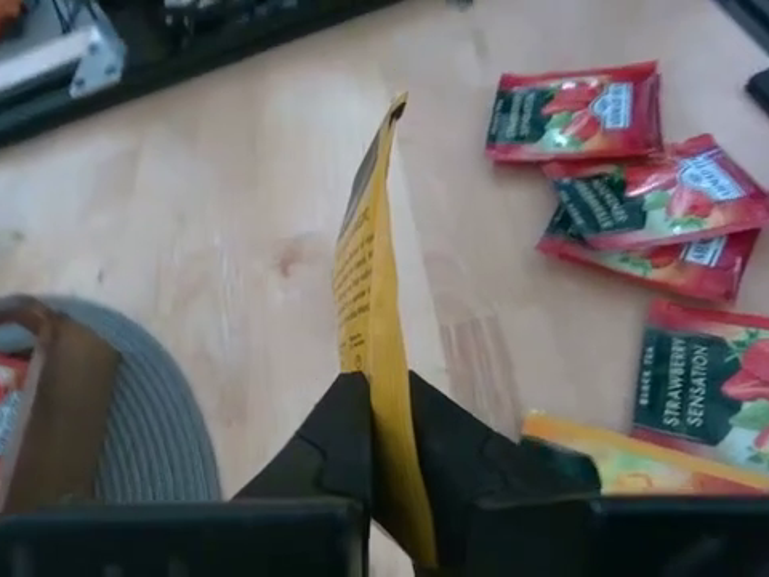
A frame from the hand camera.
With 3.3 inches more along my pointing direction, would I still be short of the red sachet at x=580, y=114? Yes
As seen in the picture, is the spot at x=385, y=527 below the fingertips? Yes
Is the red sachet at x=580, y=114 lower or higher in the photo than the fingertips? Higher
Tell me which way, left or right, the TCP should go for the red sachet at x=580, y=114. Right
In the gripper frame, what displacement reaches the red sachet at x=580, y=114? 4.6 inches right, 2.1 inches up, 7.0 inches forward
